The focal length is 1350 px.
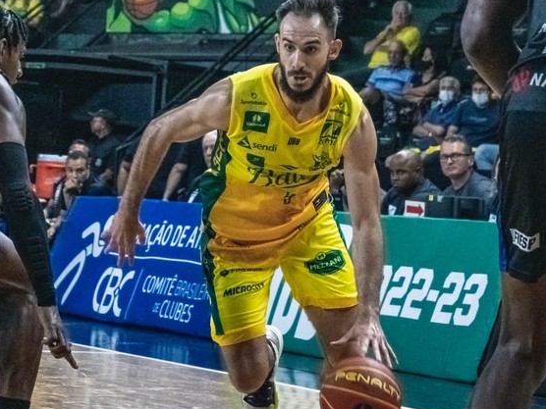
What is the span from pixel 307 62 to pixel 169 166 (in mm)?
9055

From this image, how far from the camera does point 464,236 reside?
370 inches

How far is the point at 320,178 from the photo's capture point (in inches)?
233

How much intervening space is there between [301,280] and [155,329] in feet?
18.9

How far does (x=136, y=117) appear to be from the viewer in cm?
1857

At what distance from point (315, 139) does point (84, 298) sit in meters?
7.03

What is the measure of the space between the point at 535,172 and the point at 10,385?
7.90 feet

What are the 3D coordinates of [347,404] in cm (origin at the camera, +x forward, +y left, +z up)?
(497, -27, -74)

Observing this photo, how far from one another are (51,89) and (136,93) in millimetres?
1197

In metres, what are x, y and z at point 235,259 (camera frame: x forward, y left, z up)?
(6.04, 0.17, -0.25)

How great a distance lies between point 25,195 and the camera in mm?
4640

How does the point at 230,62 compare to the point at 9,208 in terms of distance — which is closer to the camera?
the point at 9,208

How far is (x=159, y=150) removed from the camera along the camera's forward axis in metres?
5.66

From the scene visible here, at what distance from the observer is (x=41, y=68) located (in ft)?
58.5

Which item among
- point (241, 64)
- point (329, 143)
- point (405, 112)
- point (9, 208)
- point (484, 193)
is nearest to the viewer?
point (9, 208)

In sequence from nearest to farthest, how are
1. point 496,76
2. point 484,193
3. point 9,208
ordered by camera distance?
point 496,76 → point 9,208 → point 484,193

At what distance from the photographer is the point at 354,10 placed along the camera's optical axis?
1643cm

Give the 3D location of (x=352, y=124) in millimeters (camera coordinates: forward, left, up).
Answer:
(5707, -332, 339)

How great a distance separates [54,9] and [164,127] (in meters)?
14.5

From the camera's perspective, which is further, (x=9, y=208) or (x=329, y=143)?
(x=329, y=143)

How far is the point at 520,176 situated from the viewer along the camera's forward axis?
312 cm

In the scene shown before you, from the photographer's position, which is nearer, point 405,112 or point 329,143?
point 329,143

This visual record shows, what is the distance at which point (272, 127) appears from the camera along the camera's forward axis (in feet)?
18.7
